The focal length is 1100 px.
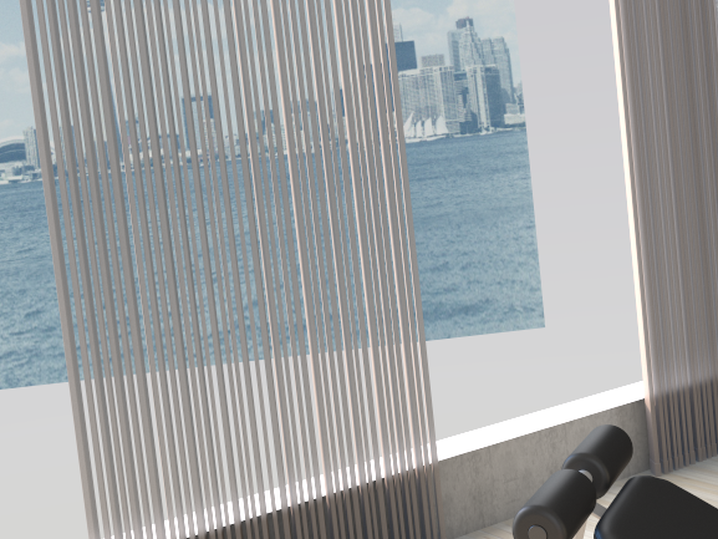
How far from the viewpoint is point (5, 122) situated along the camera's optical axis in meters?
31.8

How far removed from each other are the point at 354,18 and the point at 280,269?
29.6 m

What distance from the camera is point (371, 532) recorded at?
3285 millimetres

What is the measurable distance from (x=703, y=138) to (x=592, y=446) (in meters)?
2.45

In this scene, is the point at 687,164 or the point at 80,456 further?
the point at 687,164

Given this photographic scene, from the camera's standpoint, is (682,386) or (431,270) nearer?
(682,386)

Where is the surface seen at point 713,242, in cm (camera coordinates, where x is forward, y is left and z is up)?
(408, -130, 10)

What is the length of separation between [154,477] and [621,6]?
2.22 metres

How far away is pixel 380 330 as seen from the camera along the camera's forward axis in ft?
10.8

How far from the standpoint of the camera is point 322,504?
10.6 ft

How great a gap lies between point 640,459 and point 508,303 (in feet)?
96.2

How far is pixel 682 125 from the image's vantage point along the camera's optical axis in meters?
3.94

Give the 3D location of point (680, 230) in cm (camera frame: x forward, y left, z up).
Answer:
(396, -115, 14)

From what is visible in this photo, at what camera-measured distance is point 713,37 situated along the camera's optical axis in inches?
158

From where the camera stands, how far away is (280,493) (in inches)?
123

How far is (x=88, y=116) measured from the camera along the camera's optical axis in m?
2.80

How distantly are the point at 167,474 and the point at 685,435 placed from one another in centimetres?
200

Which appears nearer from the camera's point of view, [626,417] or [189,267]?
[189,267]

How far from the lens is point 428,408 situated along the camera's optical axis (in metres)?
3.39

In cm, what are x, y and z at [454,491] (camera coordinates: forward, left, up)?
(355, -30, -70)

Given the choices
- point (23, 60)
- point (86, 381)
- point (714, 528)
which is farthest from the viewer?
point (23, 60)

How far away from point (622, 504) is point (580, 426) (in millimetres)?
2138

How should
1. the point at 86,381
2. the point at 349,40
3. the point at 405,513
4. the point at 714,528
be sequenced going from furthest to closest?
1. the point at 405,513
2. the point at 349,40
3. the point at 86,381
4. the point at 714,528
